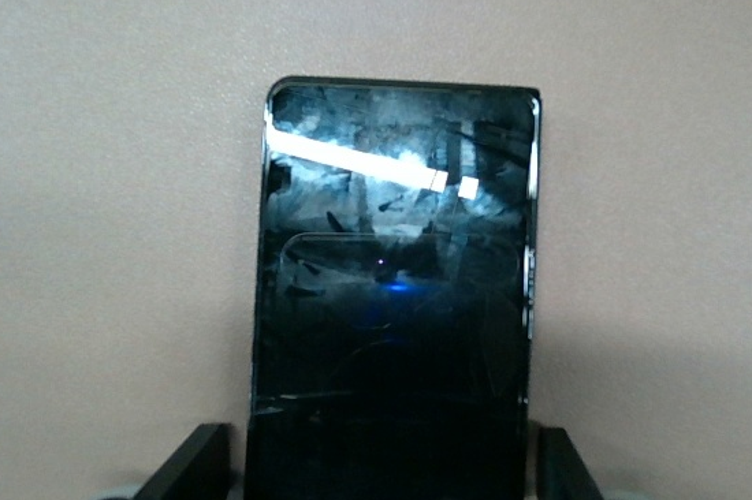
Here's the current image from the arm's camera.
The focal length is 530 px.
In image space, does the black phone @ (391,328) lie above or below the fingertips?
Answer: above
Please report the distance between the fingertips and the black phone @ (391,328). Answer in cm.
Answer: 5.0 centimeters
